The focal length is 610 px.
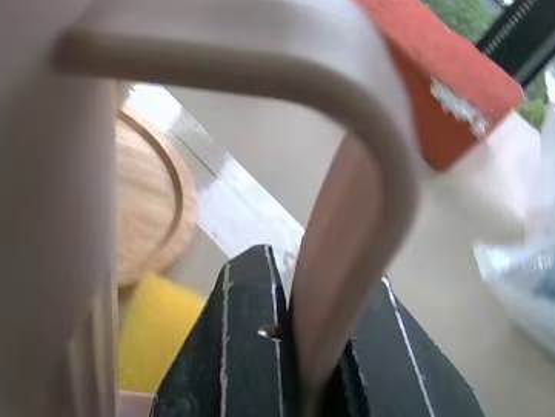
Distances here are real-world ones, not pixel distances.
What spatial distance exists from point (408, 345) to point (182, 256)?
20.6cm

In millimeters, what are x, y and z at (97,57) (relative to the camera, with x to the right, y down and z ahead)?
(-16, -14, 53)

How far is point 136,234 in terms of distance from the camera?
0.831 feet

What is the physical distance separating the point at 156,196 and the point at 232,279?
0.660ft

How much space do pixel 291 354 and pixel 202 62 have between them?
0.034m

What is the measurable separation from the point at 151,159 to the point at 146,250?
0.056 m

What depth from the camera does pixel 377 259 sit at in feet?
0.196

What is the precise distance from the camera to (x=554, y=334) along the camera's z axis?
1.088 feet

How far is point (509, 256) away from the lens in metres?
0.323

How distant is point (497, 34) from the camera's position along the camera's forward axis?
28.31 inches

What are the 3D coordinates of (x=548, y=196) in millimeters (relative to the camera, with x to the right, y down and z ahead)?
(162, -8, 377)

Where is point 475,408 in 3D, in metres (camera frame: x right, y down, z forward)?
(0.021, 0.021, 0.065)

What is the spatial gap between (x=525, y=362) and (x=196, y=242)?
186 millimetres

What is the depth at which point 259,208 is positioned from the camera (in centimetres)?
31.4

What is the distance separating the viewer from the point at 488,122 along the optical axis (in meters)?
0.424

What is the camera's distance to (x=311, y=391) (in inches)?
2.68

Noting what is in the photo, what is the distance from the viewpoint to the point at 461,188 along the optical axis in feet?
1.434

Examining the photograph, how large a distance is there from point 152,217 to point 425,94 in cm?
23.8
